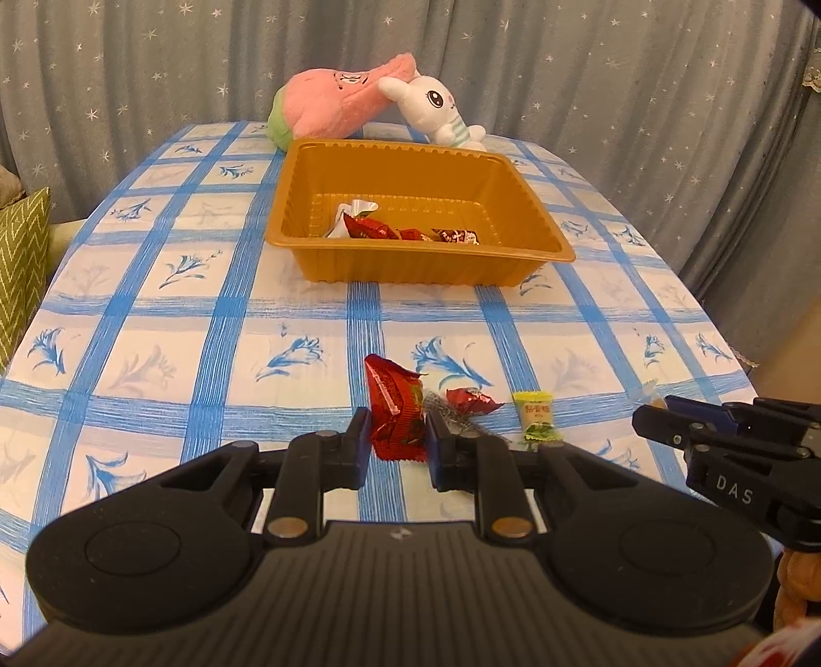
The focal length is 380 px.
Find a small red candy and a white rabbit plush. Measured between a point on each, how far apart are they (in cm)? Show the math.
Small red candy: pixel (472, 400), depth ≈ 24.7 cm
White rabbit plush: pixel (436, 108), depth ≈ 48.3 cm
Difference in the image plane ≈ 35.8 cm
Depth difference = 48.3 - 24.7 = 23.6 cm
Distance = sqrt(difference in the image plane^2 + depth difference^2) = sqrt(35.8^2 + 23.6^2) = 42.9 cm
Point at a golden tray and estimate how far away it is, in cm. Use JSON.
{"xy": [426, 267], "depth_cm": 33.0}
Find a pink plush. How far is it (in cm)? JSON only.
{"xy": [334, 100], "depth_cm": 47.3}
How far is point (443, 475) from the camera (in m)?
0.097
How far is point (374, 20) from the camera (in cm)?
54.2
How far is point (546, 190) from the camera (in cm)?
56.4
